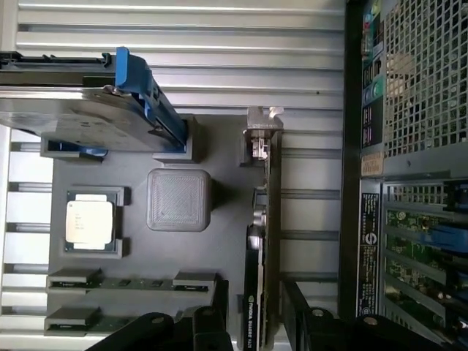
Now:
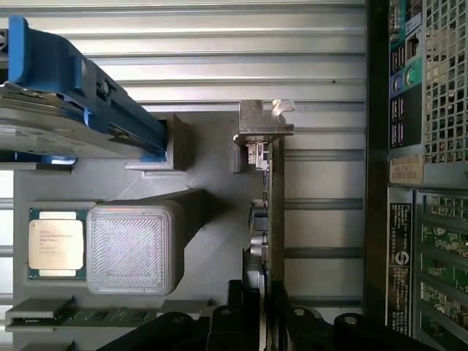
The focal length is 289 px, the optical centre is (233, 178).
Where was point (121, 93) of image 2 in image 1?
[163, 96]
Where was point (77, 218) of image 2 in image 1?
[107, 200]
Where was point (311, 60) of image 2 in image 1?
[301, 76]
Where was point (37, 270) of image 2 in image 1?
[72, 244]
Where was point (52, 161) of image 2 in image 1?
[88, 152]
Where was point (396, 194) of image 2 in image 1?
[367, 186]
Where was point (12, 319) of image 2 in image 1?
[51, 282]
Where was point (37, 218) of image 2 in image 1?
[74, 199]
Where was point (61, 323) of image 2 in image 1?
[93, 287]
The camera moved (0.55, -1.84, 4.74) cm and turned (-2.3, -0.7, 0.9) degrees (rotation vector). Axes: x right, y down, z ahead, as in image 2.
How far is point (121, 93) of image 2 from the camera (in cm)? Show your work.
Same point in image 1: (163, 96)
Lens distortion: small
With the camera's turn undone = (163, 96) rotated by (2.3, 0.7, -0.9) degrees = (165, 85)
Parallax in x = 165 - 121 = 44 px
Pixels from centre = 165 - 233 = -68 px
Depth = (focal length * move right - pixels from centre * move ahead) / parallax = (289 * 0.55 - (-68) * 4.74) / 44 = (158.95 - (-322.32)) / 44 = 481.27 / 44 = 10.9 cm
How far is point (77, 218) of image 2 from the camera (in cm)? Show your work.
Same point in image 1: (107, 200)
Lens distortion: small
With the camera's turn undone = (107, 200) rotated by (2.3, 0.7, -0.9) degrees = (112, 190)
Parallax in x = 112 - 77 = 35 px
Pixels from centre = 112 - 233 = -121 px
Depth = (focal length * move right - pixels from centre * move ahead) / parallax = (289 * 0.55 - (-121) * 4.74) / 35 = (158.95 - (-573.54)) / 35 = 732.49 / 35 = 20.9 cm
